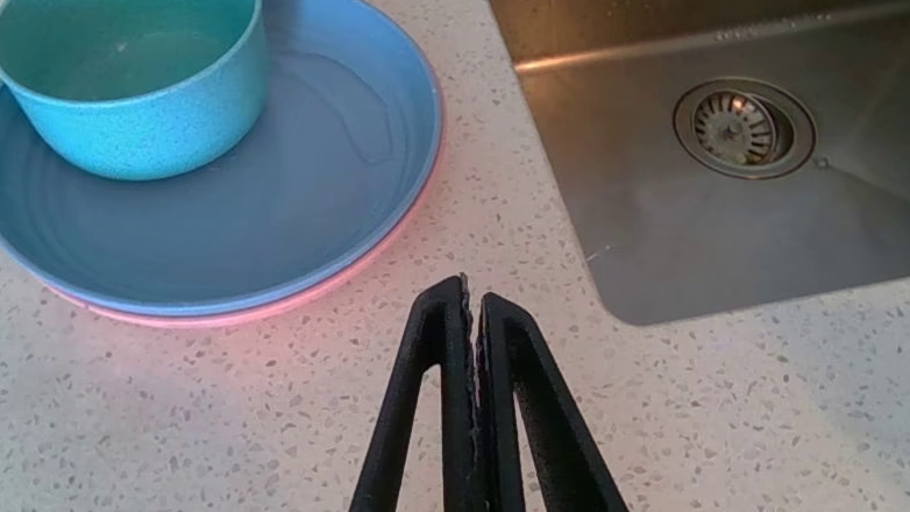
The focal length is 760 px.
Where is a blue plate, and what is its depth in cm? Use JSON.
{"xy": [211, 240], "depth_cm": 33.5}
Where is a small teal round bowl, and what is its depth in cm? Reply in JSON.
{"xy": [128, 34], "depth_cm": 36.8}
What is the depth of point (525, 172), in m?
0.347
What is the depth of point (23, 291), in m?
0.329
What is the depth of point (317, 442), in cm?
28.6
